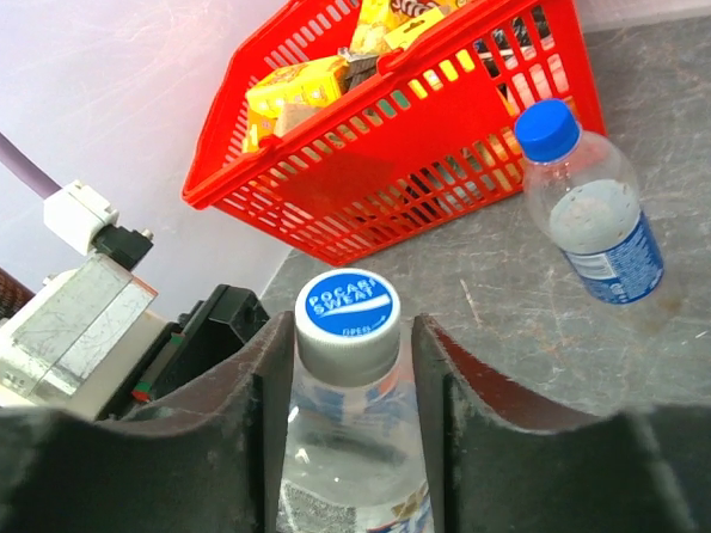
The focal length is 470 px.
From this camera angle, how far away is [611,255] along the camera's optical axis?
294mm

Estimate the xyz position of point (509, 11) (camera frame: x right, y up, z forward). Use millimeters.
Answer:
(112, 185, 338)

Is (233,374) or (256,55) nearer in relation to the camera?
(233,374)

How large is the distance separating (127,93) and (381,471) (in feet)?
2.250

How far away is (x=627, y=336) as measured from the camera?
390 millimetres

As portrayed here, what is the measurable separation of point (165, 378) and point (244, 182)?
34.0cm

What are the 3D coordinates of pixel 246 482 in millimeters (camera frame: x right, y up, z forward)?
(-21, -42, 91)

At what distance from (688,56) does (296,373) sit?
562mm

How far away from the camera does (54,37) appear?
1.951 feet

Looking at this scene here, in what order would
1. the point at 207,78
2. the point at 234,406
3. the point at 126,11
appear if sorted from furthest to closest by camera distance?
the point at 207,78 → the point at 126,11 → the point at 234,406

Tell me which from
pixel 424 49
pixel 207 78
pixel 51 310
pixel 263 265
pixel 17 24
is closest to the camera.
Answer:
pixel 51 310

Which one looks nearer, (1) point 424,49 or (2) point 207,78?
(1) point 424,49

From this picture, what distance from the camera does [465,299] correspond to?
516mm

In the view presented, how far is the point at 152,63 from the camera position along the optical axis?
666 millimetres

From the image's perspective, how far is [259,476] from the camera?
9.9 centimetres

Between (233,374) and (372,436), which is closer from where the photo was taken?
(233,374)

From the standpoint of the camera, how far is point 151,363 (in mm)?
191

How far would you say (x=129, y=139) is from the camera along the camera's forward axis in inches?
26.60

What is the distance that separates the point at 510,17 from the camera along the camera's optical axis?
0.339 metres

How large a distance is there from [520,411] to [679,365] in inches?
14.33

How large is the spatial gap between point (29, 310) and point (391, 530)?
13.3 cm

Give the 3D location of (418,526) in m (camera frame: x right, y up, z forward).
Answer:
(0.022, -0.090, 0.161)

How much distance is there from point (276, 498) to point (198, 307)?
12.0 cm
